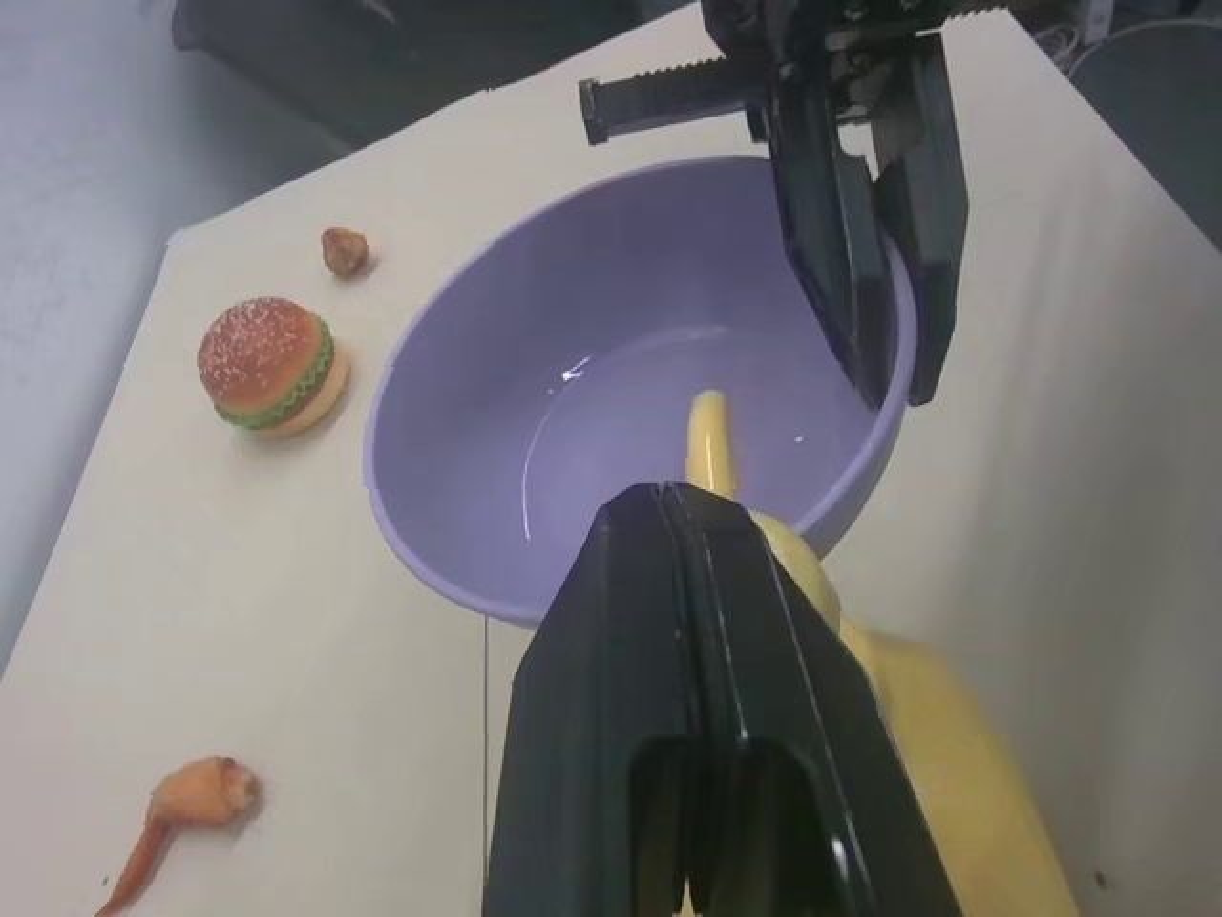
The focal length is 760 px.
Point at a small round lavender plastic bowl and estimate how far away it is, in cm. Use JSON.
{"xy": [537, 392], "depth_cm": 22.4}
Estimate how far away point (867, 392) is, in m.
0.152
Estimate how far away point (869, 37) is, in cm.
14.6
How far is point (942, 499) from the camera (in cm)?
30.0
